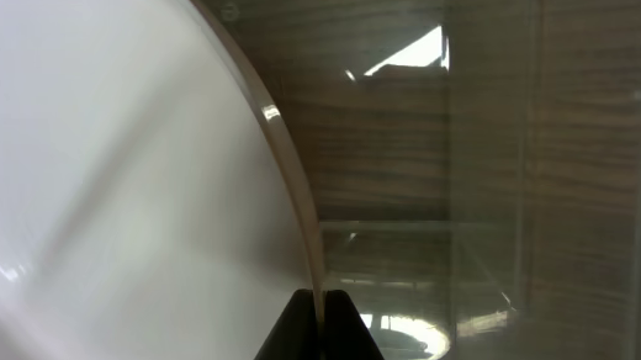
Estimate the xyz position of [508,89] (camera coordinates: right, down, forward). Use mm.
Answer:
(86, -42, 182)

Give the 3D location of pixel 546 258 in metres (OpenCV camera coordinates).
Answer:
(0.109, 0.038, 0.194)

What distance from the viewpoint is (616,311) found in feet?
0.63

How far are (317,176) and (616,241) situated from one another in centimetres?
14.4

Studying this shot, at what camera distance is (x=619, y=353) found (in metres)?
0.20

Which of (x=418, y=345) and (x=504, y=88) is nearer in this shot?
(x=504, y=88)

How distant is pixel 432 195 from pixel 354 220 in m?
0.04

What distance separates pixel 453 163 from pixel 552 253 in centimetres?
6.4

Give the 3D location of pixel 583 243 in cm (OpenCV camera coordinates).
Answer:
(12.4, 3.0, 18.9)

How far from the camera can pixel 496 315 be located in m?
0.20

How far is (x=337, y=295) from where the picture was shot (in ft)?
0.29

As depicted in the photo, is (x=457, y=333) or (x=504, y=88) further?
(x=457, y=333)

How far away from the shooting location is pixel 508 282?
0.655 ft

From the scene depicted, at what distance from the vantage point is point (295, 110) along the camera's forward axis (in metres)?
0.20

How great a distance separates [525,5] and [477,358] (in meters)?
0.17

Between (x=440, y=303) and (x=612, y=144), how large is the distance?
10.9cm

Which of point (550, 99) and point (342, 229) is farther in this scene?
point (342, 229)

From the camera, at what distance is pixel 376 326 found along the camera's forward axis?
0.717 feet

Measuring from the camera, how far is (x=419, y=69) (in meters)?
0.19

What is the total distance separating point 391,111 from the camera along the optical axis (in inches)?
7.65

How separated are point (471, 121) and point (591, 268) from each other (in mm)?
90
